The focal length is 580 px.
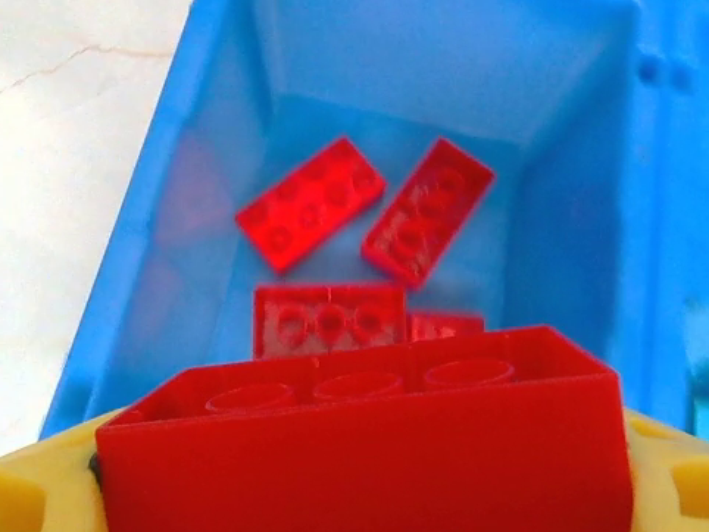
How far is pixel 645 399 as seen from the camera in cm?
15.7

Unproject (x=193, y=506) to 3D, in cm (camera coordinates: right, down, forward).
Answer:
(-1.9, 2.8, 7.0)

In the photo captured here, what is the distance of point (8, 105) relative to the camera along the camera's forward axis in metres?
0.284

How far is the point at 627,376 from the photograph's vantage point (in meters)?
0.158

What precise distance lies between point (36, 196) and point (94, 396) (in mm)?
163

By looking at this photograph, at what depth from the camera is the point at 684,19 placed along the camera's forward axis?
186 millimetres

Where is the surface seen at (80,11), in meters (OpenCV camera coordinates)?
(-0.146, -0.136, 0.298)

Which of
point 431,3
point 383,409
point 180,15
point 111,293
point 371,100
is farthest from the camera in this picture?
point 180,15

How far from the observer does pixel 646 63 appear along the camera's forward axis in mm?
182

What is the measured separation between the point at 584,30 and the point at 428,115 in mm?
91

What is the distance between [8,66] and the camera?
288mm

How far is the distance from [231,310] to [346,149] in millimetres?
90

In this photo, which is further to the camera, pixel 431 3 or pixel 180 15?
pixel 180 15

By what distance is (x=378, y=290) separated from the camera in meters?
0.230

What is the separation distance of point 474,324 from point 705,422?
0.099 metres

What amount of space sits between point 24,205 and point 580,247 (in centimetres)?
24.7

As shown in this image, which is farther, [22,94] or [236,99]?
[22,94]

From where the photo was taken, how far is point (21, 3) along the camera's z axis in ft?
0.975

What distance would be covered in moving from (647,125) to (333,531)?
0.162m

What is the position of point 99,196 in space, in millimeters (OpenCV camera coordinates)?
(-123, -34, 276)

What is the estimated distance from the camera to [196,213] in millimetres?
202

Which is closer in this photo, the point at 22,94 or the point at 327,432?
the point at 327,432

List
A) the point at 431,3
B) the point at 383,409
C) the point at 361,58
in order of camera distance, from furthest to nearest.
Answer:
the point at 361,58
the point at 431,3
the point at 383,409
